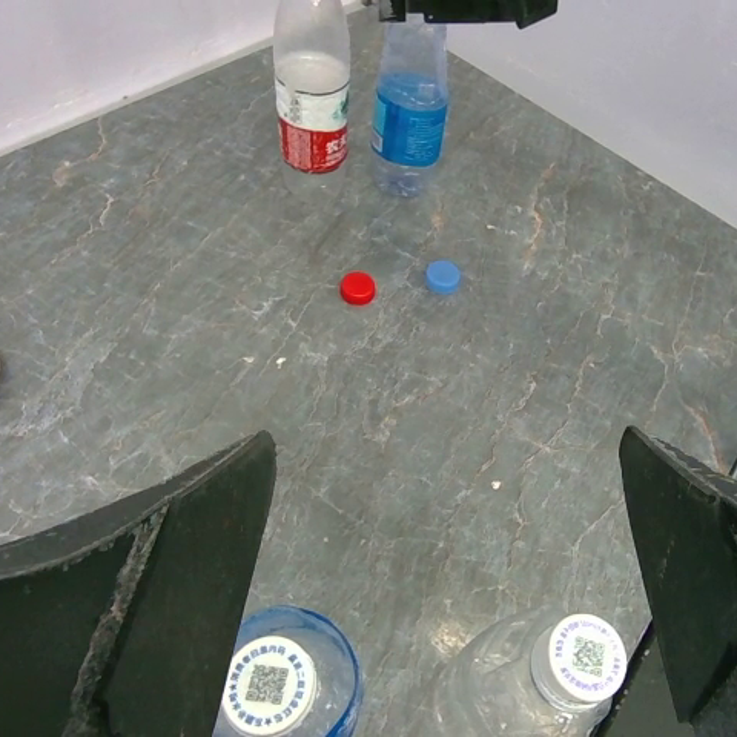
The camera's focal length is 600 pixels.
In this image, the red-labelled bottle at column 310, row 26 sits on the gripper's left.
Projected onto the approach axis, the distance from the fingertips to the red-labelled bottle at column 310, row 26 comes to 16.7 inches.
